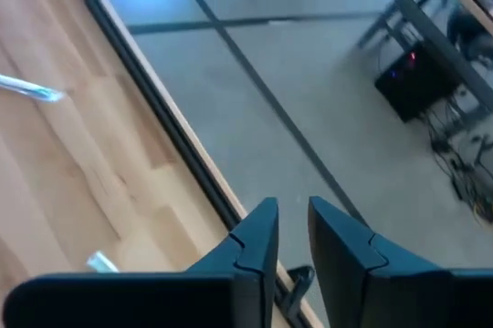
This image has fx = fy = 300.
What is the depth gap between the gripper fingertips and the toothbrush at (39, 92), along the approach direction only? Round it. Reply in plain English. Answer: The toothbrush at (39, 92) lies ahead of the gripper tips, along the gripper axis, by 31 cm.
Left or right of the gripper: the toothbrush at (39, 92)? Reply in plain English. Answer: Measured against the claw, the toothbrush at (39, 92) lies left.
